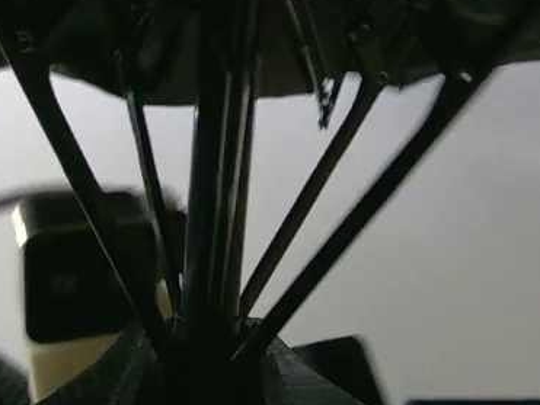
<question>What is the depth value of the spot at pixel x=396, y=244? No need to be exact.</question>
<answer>0.60m</answer>
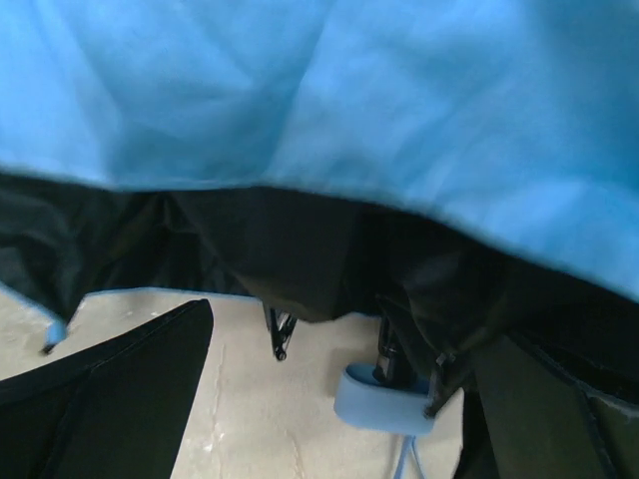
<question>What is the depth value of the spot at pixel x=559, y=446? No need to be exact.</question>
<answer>0.08m</answer>
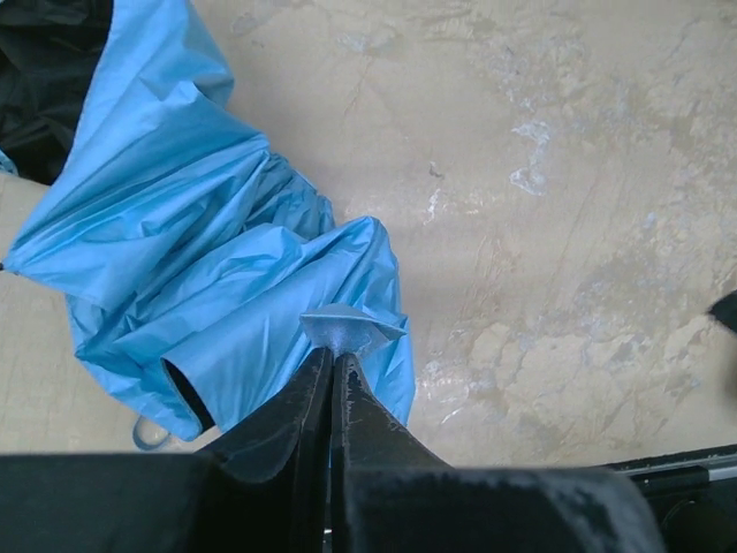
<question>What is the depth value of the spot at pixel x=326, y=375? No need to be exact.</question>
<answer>0.12m</answer>
